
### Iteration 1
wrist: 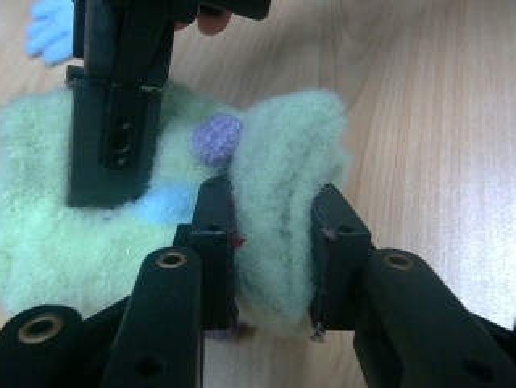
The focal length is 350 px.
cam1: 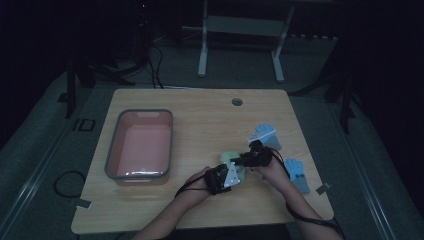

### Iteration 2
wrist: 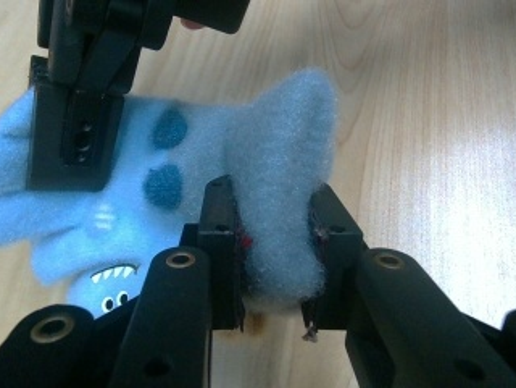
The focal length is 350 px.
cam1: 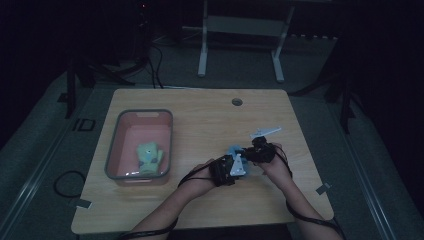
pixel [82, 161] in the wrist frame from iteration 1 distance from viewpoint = 86 mm.
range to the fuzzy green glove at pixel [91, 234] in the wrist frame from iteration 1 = 86 mm.
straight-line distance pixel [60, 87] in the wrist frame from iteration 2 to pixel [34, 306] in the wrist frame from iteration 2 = 132 mm.
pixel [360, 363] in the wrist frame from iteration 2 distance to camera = 72 mm.
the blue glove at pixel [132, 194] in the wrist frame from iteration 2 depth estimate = 112 mm.
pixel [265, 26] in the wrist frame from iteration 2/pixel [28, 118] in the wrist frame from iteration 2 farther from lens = Pixel [265, 26] in the wrist frame from iteration 2.
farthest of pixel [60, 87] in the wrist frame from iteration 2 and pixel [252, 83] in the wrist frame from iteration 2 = Pixel [252, 83] in the wrist frame from iteration 2.
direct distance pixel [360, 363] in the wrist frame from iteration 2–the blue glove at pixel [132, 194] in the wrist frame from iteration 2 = 80 mm.
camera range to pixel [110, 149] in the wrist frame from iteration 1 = 85 mm.
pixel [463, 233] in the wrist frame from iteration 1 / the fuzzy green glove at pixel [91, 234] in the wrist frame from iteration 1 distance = 120 mm.
